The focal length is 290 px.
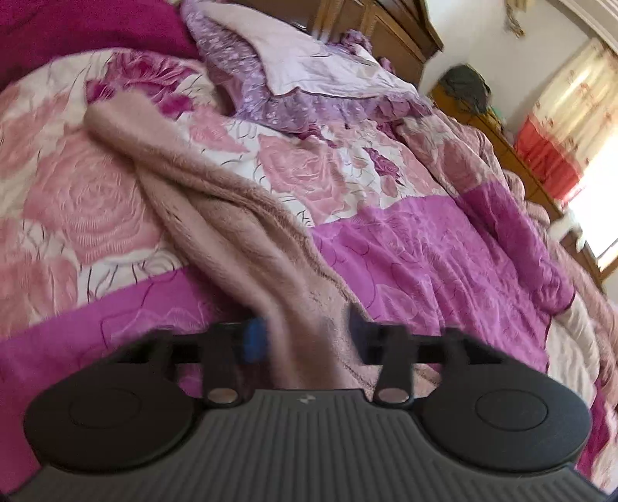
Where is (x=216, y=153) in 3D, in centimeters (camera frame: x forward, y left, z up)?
(21.2, 7.3, 7.0)

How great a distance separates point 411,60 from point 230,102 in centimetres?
149.2

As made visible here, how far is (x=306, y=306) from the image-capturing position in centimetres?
14.6

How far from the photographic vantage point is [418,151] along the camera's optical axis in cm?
60.1

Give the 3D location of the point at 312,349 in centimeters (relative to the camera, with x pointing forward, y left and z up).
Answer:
(13.7, -0.1, -5.3)

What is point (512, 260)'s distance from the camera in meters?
0.518

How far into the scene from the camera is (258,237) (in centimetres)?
16.4

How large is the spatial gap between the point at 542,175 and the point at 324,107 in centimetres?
231.0

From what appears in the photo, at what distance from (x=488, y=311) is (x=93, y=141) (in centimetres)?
45.5

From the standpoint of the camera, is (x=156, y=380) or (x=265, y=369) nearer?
(x=156, y=380)

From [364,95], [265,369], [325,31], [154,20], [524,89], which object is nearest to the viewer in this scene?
[265,369]

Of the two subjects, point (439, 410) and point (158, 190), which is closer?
point (439, 410)

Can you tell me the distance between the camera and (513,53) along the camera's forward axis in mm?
1705

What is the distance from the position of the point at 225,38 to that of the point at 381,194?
0.288 m

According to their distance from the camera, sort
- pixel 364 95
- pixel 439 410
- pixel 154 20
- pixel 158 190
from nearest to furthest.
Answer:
1. pixel 439 410
2. pixel 158 190
3. pixel 154 20
4. pixel 364 95

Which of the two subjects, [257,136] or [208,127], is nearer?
[208,127]

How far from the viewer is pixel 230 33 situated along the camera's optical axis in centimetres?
29.1

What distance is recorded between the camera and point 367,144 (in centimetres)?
47.4

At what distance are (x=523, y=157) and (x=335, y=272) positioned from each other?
2.510 metres

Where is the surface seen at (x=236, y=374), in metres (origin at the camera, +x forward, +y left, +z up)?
(0.068, 0.019, -0.034)

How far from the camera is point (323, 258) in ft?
0.711

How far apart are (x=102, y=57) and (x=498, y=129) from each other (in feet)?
8.405

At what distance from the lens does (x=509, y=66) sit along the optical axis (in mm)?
1775
